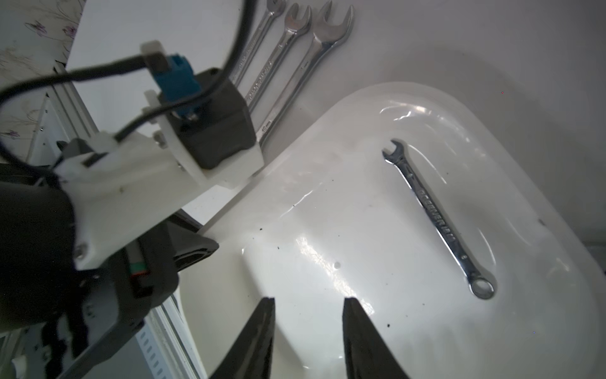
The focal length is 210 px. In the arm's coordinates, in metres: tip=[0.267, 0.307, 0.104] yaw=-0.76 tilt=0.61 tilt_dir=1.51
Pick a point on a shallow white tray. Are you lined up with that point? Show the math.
Shallow white tray: pixel (328, 230)
Where the gripper would land if lowered vertically: (348, 251)
Gap right in the image ≈ -0.018 m
Gap up in the image ≈ 0.015 m
Image right, in the arm's axes = (cos(yaw), sin(yaw)) = (cos(-0.76), sin(-0.76)) = (0.725, -0.689)
Image up, in the arm's axes = (-sin(yaw), cos(yaw)) = (0.689, 0.725)
Move = gap right * image right + gap up * image up = -0.018 * (0.725, -0.689) + 0.015 * (0.689, 0.725) = (-0.003, 0.023) m
Target = tip + move = (0.267, 0.307) + (-0.003, 0.023) = (0.264, 0.330) m
Length of the move = sqrt((-0.003)^2 + 0.023^2) = 0.023 m
Lined up (within 0.02 m)? 0.023 >= 0.02, so no
